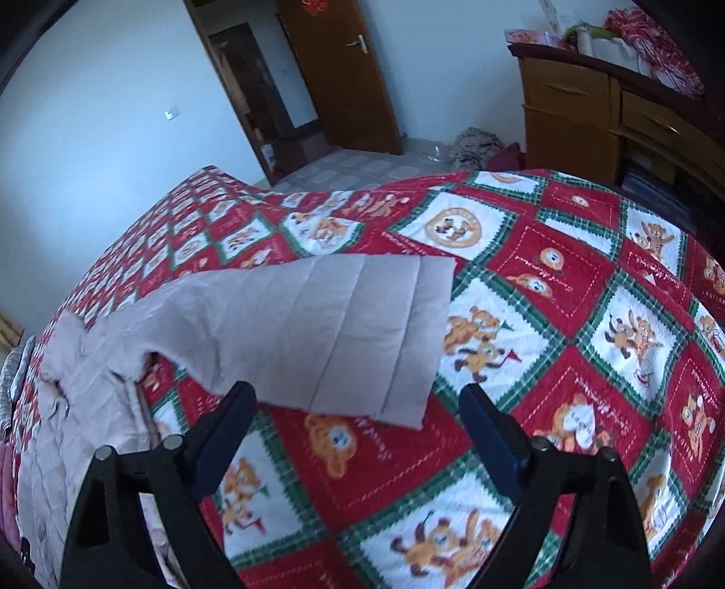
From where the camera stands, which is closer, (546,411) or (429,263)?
(546,411)

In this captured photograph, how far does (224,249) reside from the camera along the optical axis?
0.39 metres

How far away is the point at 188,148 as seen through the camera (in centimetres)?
158.7

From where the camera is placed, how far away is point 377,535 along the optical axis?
4.50 inches

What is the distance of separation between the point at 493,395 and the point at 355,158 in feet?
7.53

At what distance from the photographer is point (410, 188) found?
32.2 cm

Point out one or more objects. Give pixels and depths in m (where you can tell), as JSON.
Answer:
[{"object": "wooden dresser", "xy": [589, 118]}, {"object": "bedspread", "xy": [566, 317], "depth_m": 0.160}, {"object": "brown door", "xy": [349, 76], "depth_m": 1.548}]

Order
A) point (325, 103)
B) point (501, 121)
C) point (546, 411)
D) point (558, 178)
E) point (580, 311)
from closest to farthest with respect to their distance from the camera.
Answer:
point (546, 411) → point (580, 311) → point (558, 178) → point (501, 121) → point (325, 103)

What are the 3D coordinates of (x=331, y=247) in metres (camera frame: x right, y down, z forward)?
(-0.023, -0.062, 0.277)

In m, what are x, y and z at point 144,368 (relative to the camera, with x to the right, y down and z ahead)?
(-0.249, 0.071, 0.254)

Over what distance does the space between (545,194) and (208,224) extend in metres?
0.57

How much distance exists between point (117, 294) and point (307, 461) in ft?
2.08

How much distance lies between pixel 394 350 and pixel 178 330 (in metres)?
0.22

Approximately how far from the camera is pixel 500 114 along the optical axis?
3.444ft

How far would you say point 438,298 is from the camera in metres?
0.20

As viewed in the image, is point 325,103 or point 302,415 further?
point 325,103

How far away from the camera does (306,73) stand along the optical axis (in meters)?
1.83

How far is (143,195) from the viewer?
154.7 cm
